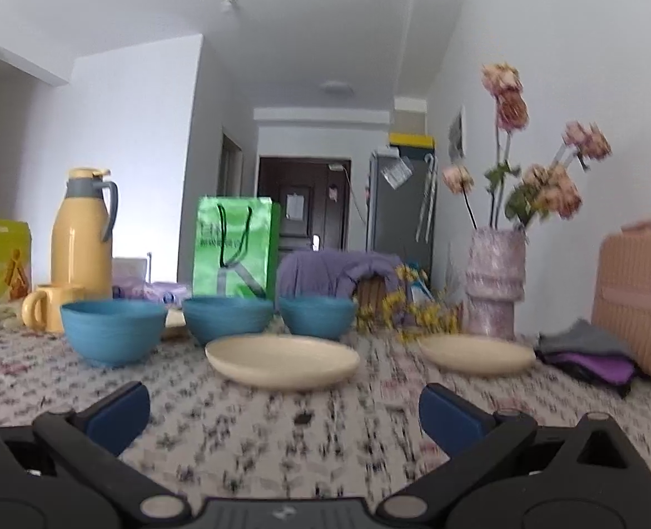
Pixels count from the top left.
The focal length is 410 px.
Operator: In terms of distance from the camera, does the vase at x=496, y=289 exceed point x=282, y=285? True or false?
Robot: false
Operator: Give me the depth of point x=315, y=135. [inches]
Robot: 202.0 inches.
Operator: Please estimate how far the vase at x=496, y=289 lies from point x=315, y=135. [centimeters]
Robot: Straight line: 467.8 centimeters.
